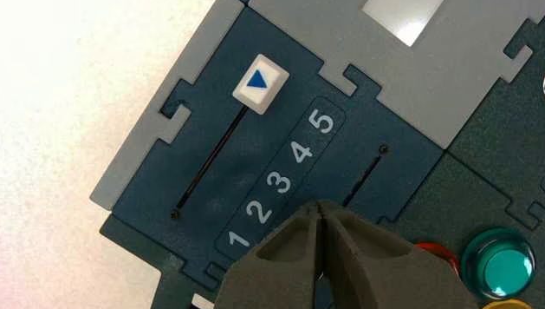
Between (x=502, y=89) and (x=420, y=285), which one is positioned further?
(x=502, y=89)

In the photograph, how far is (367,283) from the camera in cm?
7.8

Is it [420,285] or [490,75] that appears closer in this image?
[420,285]

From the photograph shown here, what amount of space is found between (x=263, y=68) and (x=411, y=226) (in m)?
0.090

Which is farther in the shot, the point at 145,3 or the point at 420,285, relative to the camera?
the point at 145,3

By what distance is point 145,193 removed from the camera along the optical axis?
154 mm

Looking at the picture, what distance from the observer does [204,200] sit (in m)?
0.155

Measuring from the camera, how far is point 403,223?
0.156 m

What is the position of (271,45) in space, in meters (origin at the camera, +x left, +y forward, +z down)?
(0.000, 0.146, -0.042)

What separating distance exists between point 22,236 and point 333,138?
13.5cm

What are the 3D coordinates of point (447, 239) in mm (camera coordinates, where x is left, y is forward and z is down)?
(-75, 157, 37)

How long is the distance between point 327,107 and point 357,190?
0.037 metres

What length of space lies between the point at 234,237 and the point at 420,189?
8.0cm

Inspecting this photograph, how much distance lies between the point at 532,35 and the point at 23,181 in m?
0.215

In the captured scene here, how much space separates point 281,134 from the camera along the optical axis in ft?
0.494

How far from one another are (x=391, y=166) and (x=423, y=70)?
1.59 inches

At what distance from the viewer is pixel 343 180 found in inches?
6.03

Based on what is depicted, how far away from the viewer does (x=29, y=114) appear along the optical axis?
6.06 inches

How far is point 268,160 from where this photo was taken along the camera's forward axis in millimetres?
152

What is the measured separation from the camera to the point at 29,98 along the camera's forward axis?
153mm

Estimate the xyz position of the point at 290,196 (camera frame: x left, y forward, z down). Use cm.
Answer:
(-0.8, 15.4, 1.7)
